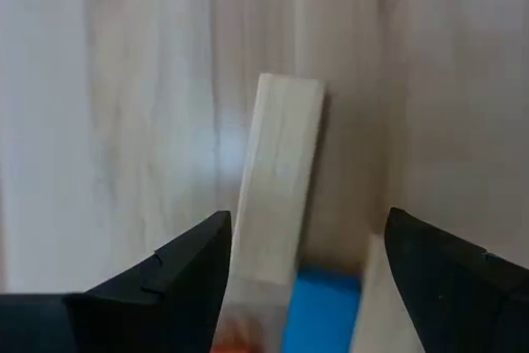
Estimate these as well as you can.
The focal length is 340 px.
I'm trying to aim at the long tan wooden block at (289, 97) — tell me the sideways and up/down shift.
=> left by 0.5 centimetres and up by 3.7 centimetres
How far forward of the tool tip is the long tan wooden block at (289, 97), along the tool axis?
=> about 4.0 centimetres
